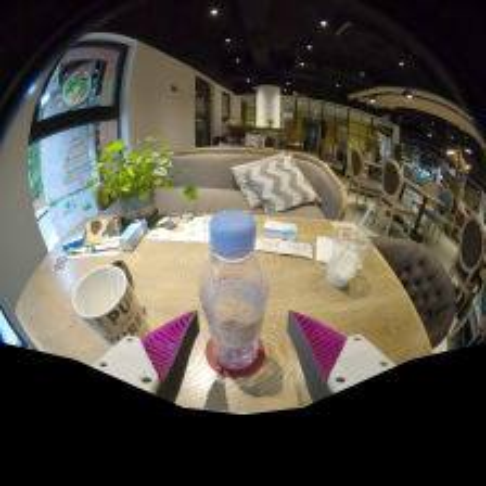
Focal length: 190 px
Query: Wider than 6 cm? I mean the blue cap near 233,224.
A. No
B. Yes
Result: A. No
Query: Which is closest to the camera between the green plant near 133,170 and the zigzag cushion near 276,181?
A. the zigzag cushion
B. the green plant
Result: B. the green plant
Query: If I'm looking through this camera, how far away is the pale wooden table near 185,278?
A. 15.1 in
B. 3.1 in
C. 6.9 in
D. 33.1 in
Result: A. 15.1 in
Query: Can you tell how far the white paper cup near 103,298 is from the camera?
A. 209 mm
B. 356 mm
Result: A. 209 mm
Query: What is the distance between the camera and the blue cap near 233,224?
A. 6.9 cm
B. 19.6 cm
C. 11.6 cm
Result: C. 11.6 cm
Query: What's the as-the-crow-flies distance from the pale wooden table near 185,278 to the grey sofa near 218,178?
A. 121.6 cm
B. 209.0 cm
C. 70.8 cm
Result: A. 121.6 cm
